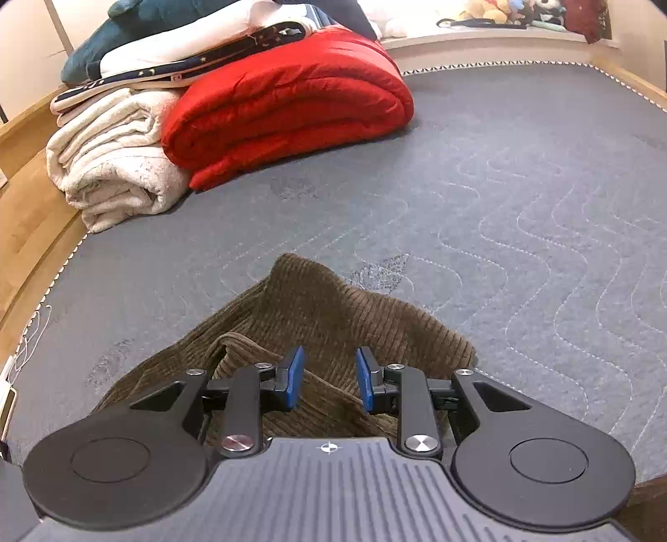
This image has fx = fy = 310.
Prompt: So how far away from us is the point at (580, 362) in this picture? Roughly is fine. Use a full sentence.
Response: The point at (580, 362) is at a depth of 8in.

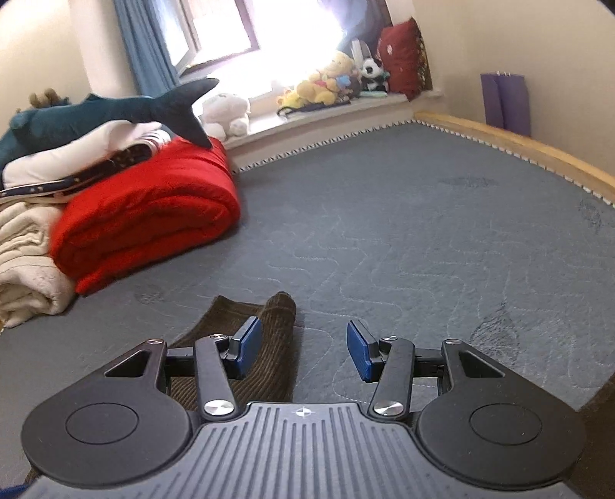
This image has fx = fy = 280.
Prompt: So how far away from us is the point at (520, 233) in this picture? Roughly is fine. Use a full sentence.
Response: The point at (520, 233) is at a depth of 16in.

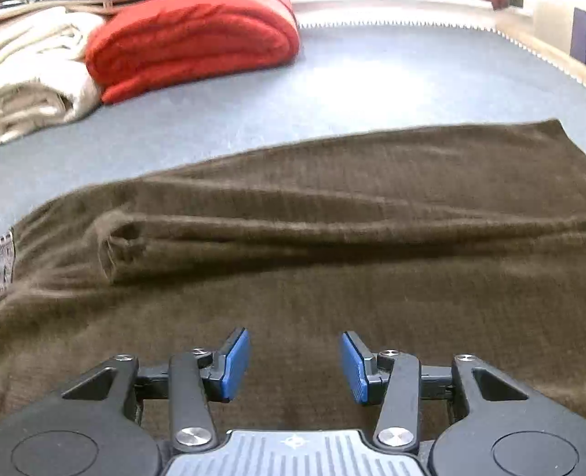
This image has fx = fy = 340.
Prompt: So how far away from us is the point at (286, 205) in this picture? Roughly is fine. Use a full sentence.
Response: The point at (286, 205) is at a depth of 14in.

